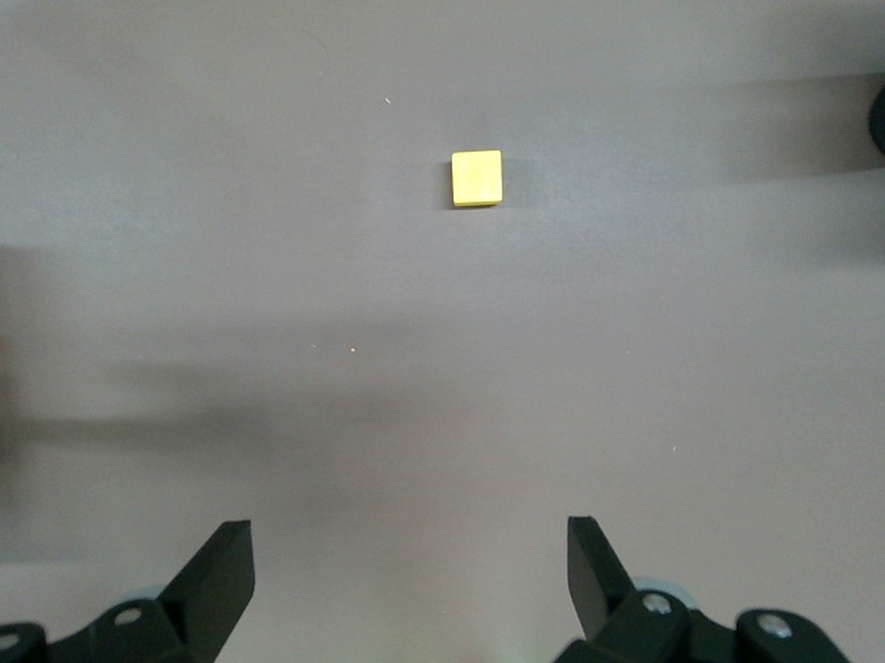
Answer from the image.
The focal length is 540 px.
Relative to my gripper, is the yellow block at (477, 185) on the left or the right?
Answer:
Right
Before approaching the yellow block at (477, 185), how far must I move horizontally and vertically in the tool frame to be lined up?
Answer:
4.7 centimetres to the right, then 16.4 centimetres up
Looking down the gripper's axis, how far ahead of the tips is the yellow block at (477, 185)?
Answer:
39.8 centimetres
